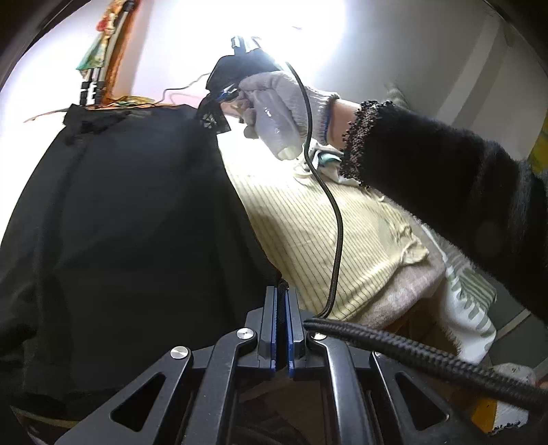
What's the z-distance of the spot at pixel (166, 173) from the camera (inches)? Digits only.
9.2
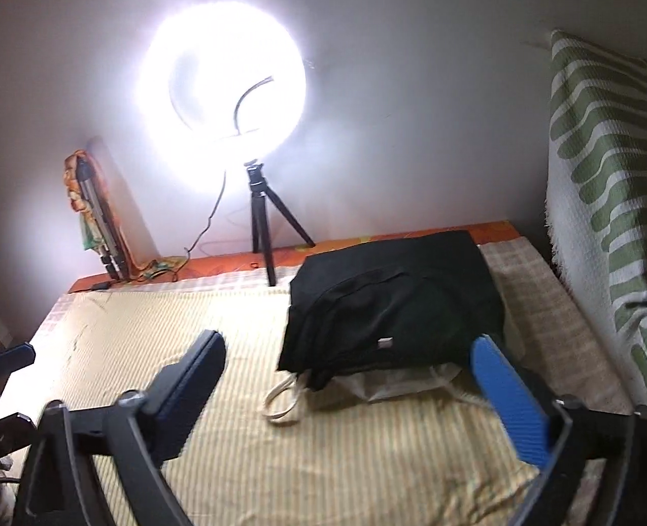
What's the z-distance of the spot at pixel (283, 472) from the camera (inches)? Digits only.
12.0
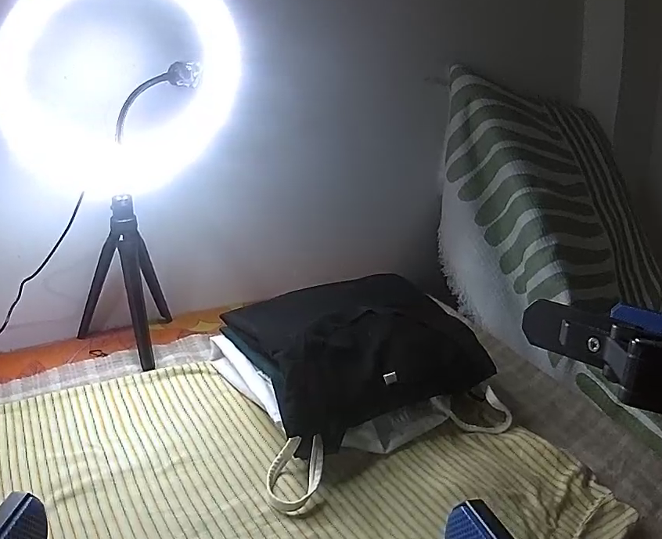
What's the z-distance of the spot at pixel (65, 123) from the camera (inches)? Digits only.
17.7
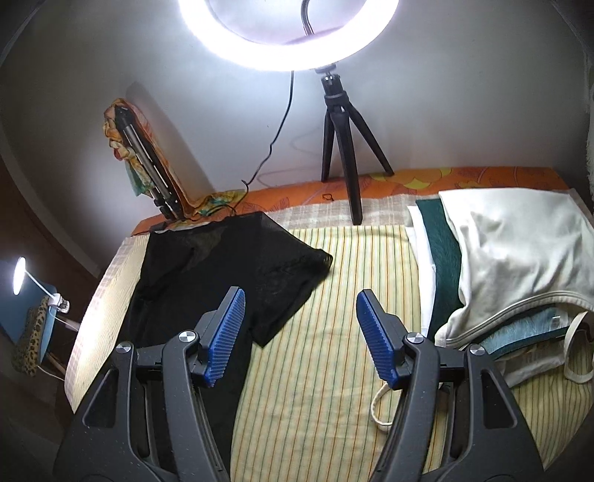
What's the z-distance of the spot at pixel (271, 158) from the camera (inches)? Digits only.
16.4
